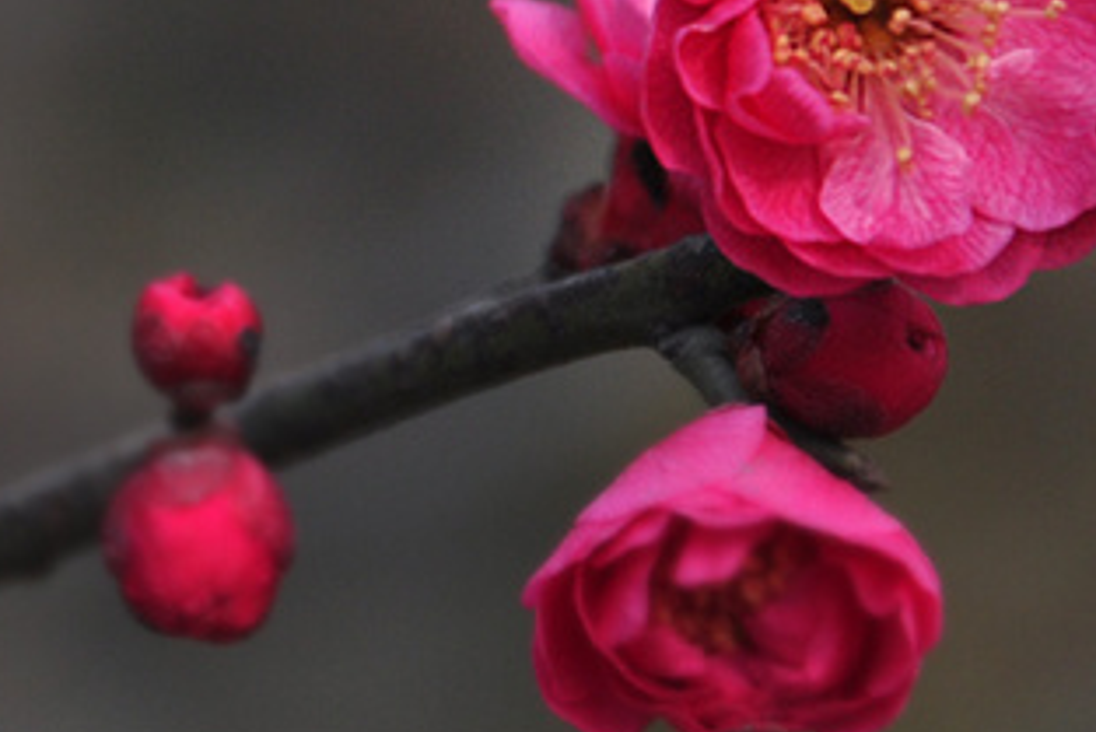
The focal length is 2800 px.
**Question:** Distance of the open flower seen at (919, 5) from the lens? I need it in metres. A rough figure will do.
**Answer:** Roughly 0.13 m.

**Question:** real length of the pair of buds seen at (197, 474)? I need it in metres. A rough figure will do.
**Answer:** About 0.02 m.

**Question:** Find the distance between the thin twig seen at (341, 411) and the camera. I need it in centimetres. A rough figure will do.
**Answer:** 14 cm or so.

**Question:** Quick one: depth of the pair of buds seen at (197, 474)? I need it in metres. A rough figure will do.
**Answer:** It's about 0.14 m away.

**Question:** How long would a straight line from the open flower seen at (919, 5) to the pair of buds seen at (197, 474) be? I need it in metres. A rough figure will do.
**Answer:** I'd say 0.04 m.

